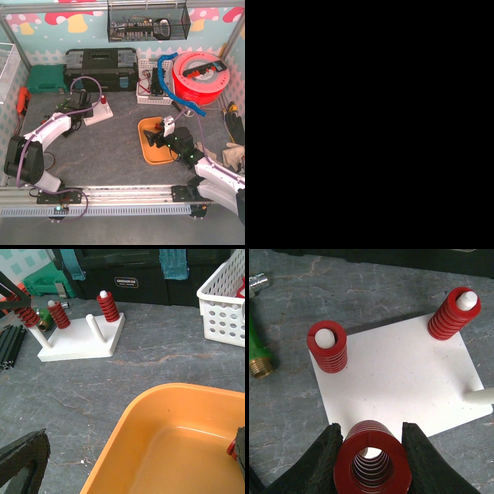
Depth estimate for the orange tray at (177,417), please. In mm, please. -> 217 millimeters
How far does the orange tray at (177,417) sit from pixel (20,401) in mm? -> 262 millimeters
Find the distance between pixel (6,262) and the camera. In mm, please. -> 653 millimeters
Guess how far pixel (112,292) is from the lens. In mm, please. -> 462 millimeters
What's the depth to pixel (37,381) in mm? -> 363 millimeters
